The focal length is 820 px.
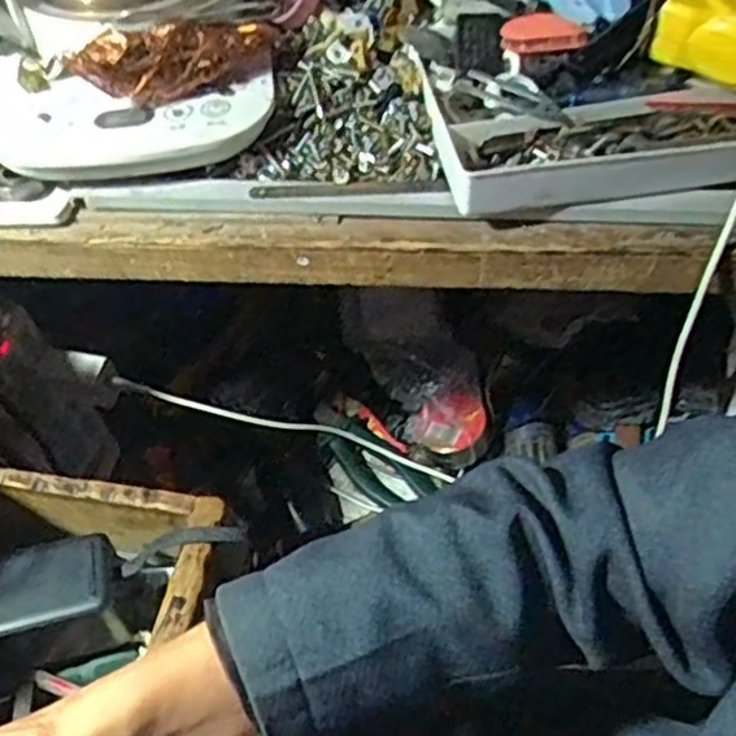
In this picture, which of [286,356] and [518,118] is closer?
[518,118]

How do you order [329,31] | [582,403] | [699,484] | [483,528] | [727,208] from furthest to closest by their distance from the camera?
[582,403] > [329,31] > [727,208] > [483,528] > [699,484]

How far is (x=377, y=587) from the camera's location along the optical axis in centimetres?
37.1

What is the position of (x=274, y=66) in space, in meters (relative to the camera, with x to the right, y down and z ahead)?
(-0.055, -0.175, 0.486)

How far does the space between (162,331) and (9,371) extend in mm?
222

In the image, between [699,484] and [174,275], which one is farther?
[174,275]

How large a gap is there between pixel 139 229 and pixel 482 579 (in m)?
0.266

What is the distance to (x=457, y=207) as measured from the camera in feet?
1.423

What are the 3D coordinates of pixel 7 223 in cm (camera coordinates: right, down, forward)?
(-20.6, -8.2, 46.3)

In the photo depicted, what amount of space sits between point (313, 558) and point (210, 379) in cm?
44.5

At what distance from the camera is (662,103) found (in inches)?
17.72

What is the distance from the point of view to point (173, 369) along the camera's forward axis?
800 millimetres

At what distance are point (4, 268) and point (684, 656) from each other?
0.419 meters

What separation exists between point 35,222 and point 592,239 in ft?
1.006

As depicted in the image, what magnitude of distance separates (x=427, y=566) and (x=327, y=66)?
0.957ft

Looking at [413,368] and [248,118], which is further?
[413,368]

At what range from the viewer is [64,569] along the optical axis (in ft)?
1.501

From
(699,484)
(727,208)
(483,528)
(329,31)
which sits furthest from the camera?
(329,31)

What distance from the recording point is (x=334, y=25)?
1.664 ft

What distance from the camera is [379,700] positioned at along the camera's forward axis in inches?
14.79

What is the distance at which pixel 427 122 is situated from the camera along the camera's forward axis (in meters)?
0.462

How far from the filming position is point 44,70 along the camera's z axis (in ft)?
1.578

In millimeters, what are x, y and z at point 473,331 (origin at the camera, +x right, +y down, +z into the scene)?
(94, -32, 749)
